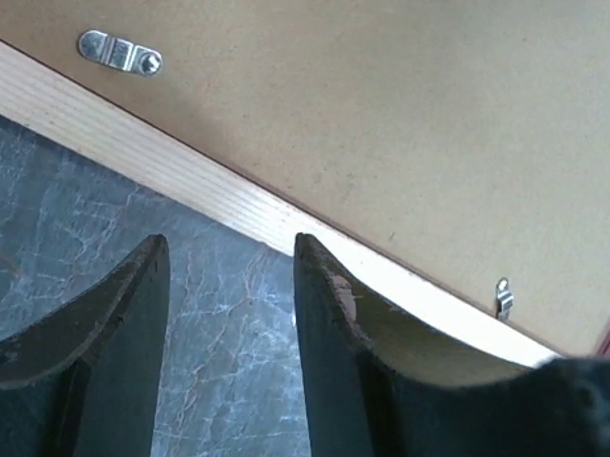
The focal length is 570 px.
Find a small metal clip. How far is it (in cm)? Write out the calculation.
Location: (131, 58)
Edges: (80, 41), (160, 67)
Apparent size = √((160 - 80)² + (67 - 41)²) = 84 px
True size ≈ 2.3 cm
Distance = focal length × true size / apparent size = 570 × 2.3 / 84 = 15.6 cm
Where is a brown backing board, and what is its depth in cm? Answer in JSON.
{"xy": [442, 62], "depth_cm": 20.6}
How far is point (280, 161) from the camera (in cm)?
18.6
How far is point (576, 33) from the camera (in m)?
0.236
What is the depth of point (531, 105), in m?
0.234
